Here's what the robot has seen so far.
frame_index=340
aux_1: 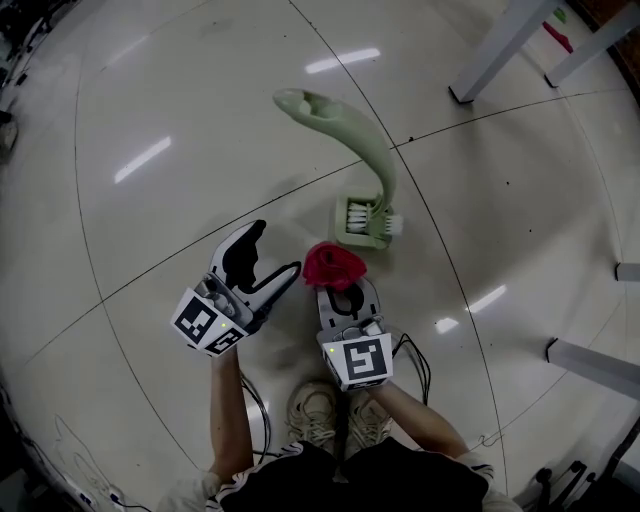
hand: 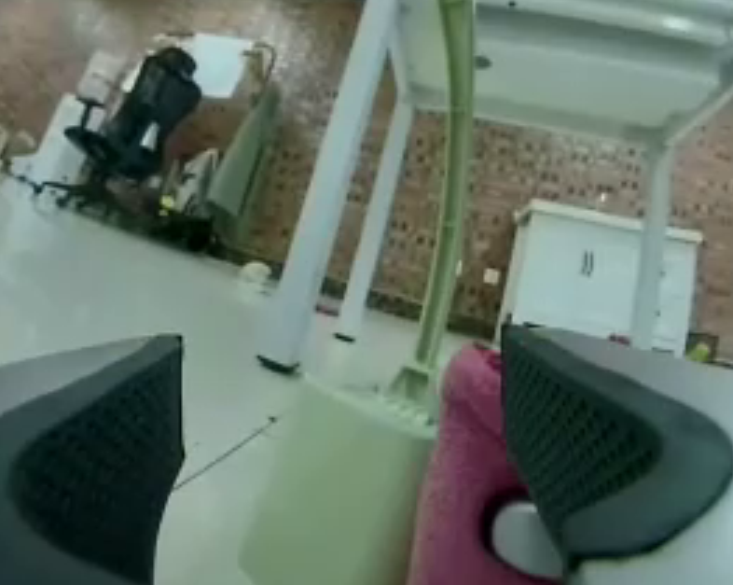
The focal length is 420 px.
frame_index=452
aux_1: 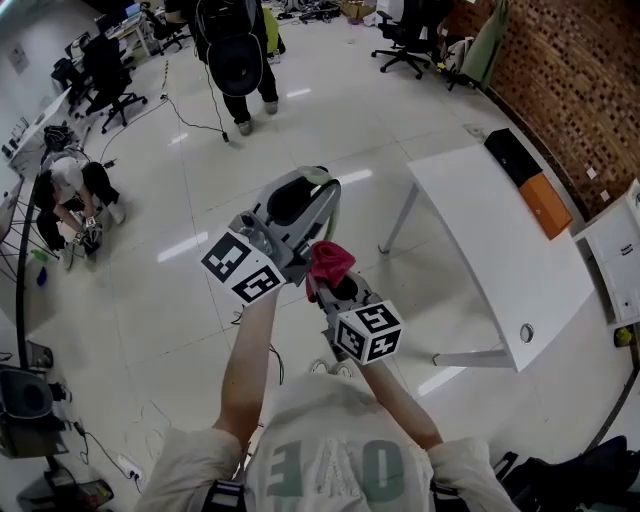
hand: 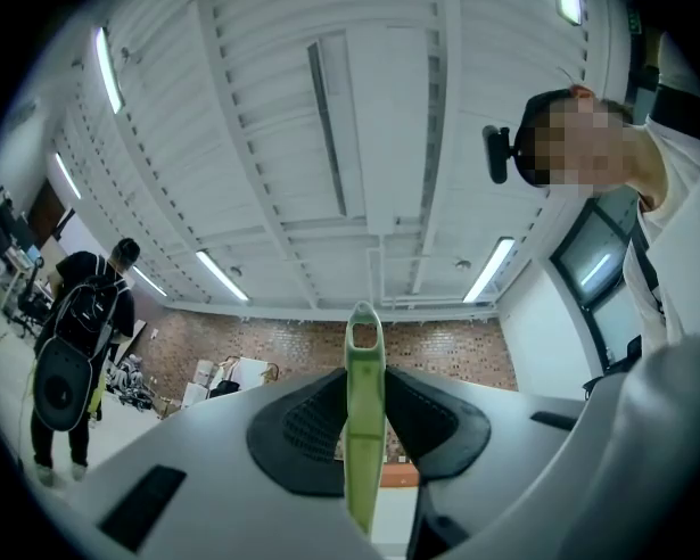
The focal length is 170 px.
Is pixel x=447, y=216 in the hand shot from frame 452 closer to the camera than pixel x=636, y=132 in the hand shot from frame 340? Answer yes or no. No.
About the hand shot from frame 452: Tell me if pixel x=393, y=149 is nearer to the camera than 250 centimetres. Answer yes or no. Yes.
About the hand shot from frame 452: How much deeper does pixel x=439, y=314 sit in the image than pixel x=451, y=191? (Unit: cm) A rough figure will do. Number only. 120
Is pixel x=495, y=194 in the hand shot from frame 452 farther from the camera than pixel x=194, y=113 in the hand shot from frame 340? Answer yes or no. No.
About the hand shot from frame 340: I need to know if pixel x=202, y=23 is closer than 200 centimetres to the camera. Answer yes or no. No.
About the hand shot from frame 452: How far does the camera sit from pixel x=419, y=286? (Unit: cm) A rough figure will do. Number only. 248
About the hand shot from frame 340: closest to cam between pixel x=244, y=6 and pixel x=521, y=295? pixel x=521, y=295
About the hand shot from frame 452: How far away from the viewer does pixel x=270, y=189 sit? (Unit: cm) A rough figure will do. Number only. 170
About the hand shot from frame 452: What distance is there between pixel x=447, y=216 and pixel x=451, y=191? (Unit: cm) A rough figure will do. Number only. 30
